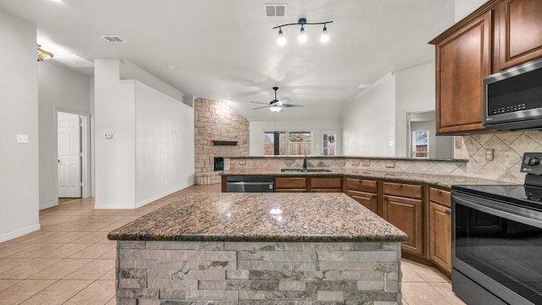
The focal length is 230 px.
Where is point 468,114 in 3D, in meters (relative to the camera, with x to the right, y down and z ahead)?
(1.66, -0.32, 1.96)

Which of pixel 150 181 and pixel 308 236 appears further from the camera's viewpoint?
pixel 150 181

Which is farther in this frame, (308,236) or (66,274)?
(66,274)

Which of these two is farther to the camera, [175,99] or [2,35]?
[175,99]

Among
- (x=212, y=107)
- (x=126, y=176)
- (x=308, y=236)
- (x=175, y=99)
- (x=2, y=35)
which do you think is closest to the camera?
(x=308, y=236)

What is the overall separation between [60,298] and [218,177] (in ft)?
19.6

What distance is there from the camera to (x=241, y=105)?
827cm

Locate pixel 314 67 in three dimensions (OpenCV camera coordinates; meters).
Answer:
(0.88, -1.71, 4.68)

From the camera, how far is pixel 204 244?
2.65 ft

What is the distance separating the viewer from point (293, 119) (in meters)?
10.4

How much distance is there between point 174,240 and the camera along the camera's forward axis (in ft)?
2.58

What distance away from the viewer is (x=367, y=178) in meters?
2.72

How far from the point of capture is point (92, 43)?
3652mm

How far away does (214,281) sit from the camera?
31.7 inches

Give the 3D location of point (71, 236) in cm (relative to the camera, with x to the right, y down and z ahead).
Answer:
(-259, 109, 302)

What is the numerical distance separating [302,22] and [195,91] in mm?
4438

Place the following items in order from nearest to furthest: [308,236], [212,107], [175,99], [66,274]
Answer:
1. [308,236]
2. [66,274]
3. [175,99]
4. [212,107]

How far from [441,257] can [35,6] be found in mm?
5070

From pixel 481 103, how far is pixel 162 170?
5.51 m

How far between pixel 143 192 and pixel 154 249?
440 cm

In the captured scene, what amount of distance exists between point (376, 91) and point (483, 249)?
16.7 feet

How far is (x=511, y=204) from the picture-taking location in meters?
1.36

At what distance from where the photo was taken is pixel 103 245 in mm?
2768
